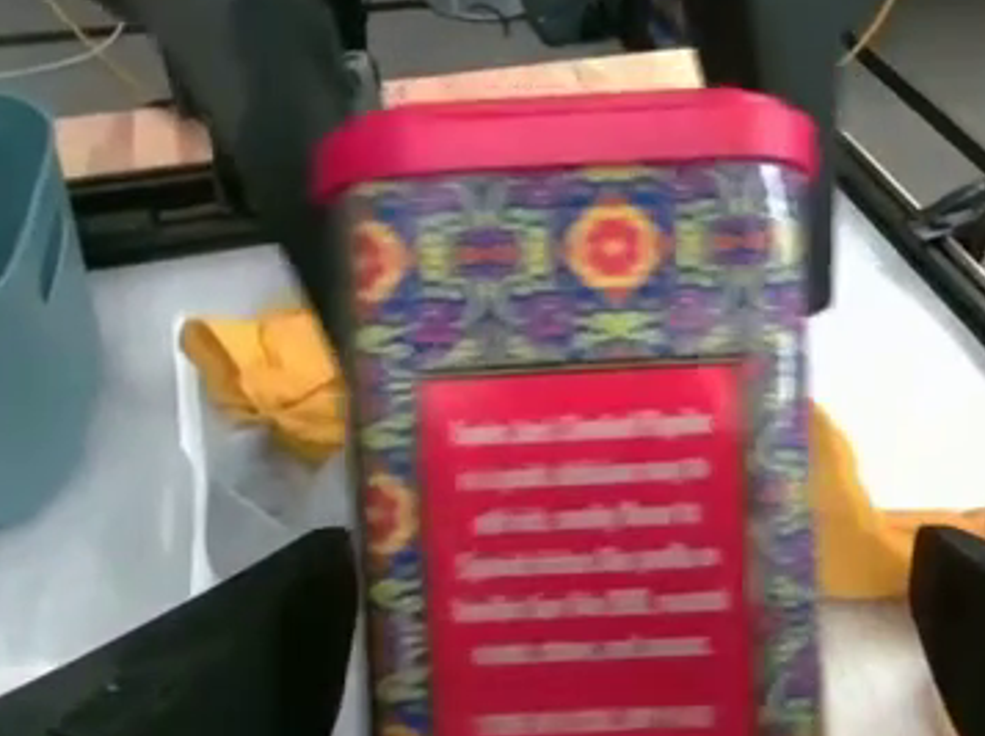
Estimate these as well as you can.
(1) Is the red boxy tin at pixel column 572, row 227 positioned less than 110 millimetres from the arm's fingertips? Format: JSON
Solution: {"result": true}
